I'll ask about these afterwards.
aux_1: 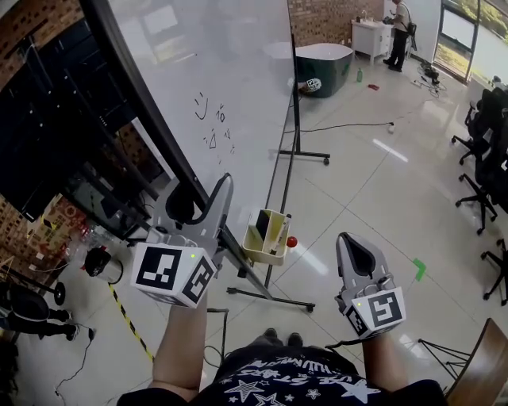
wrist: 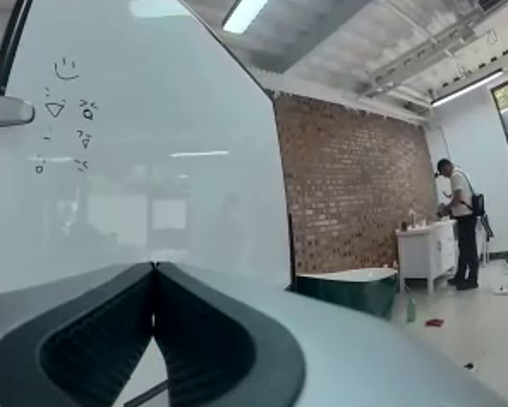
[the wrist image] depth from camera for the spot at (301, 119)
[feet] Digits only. 7.9
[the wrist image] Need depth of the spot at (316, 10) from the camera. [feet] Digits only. 5.9
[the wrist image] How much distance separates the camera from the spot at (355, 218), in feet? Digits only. 8.6
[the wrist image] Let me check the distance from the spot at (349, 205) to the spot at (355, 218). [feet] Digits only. 0.5
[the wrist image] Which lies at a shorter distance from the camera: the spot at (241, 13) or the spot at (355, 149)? spot at (241, 13)
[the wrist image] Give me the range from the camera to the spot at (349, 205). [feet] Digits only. 8.5
